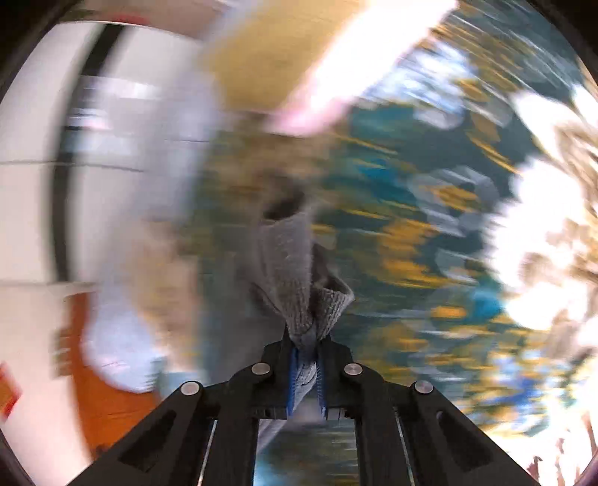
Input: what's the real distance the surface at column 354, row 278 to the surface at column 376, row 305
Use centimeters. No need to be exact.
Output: 2 centimeters
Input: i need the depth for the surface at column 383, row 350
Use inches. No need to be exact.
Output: 5 inches
